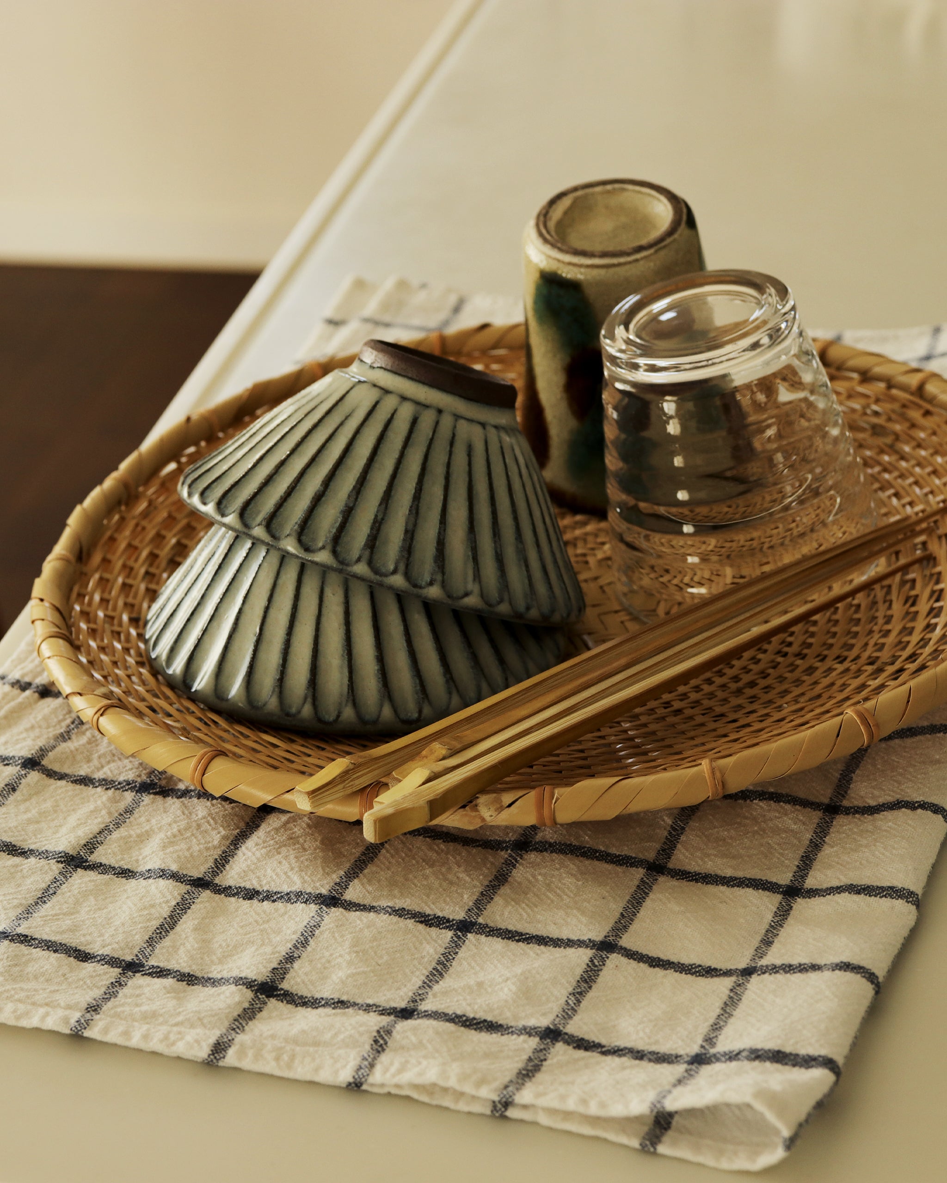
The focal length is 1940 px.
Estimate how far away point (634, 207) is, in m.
0.577
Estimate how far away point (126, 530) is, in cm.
58.9
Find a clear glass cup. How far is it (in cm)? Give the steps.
Pixel: (720, 439)
Edges: (715, 271), (722, 588)
Apparent size = sqrt((722 - 715)^2 + (588 - 271)^2) = 317 px
Physical size: about 8.8 cm
Depth = focal length * physical size / apparent size = 1940 * 8.8 / 317 = 53.9 cm
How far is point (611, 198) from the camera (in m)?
0.579
